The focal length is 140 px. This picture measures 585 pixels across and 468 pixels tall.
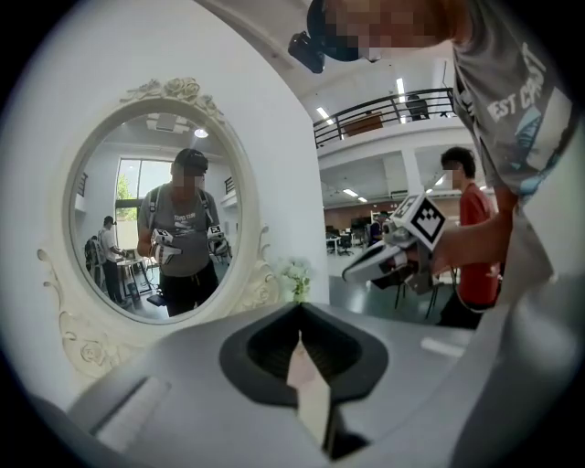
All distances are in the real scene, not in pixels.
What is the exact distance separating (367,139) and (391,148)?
0.511 m

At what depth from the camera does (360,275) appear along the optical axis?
19.9cm

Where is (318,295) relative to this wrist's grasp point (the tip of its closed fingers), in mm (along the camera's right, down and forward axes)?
(145, 330, 680)

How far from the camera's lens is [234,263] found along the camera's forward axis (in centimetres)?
39.5

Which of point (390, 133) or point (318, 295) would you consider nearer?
point (318, 295)

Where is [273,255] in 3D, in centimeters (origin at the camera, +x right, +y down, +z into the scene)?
(-7.2, 8.2, 49.5)

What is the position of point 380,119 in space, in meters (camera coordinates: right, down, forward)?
(1.854, -2.431, 2.116)

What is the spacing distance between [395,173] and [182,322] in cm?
436.3

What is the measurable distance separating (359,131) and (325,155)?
3.165 ft

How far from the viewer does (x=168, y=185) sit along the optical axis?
0.836 feet

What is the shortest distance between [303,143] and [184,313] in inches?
39.04

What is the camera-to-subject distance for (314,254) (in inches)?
31.14

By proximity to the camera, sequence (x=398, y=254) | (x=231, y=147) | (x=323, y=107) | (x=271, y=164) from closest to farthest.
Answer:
1. (x=398, y=254)
2. (x=231, y=147)
3. (x=271, y=164)
4. (x=323, y=107)

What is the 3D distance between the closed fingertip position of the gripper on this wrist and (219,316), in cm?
34.1

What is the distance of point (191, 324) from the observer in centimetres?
26.0

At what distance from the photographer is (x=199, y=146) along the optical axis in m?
0.305

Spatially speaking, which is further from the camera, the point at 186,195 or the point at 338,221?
the point at 338,221

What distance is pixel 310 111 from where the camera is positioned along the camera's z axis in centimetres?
386.0

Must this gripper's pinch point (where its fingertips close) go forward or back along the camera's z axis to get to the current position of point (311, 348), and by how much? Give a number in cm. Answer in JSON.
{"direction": "back", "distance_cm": 2.1}

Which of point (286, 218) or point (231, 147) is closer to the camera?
point (231, 147)

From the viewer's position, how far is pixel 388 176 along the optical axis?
10.535ft

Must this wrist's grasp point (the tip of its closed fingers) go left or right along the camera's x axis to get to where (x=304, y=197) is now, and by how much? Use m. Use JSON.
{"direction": "right", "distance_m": 0.054}

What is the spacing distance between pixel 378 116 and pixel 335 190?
2580 mm

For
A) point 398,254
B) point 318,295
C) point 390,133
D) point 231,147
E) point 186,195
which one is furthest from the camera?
point 390,133

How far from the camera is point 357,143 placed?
2363mm

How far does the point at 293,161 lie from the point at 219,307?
700 mm

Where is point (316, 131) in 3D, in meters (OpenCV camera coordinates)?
(0.619, -2.732, 3.144)
